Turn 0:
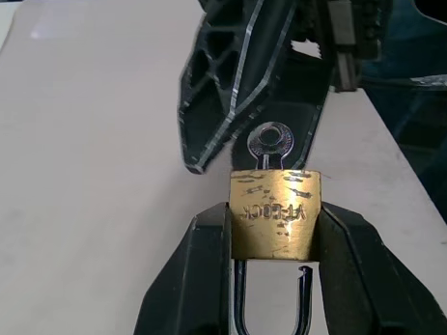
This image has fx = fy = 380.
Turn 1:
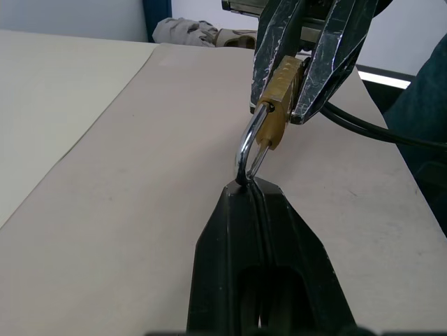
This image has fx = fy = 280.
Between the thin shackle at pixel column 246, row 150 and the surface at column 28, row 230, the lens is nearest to the thin shackle at pixel column 246, row 150.
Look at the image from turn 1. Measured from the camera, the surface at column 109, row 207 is twenty-four centimetres away.
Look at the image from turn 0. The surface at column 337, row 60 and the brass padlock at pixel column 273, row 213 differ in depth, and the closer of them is the brass padlock at pixel column 273, row 213.
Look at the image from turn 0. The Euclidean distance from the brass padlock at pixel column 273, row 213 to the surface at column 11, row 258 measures twenty centimetres.
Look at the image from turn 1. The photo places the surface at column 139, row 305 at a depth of eighteen centimetres.
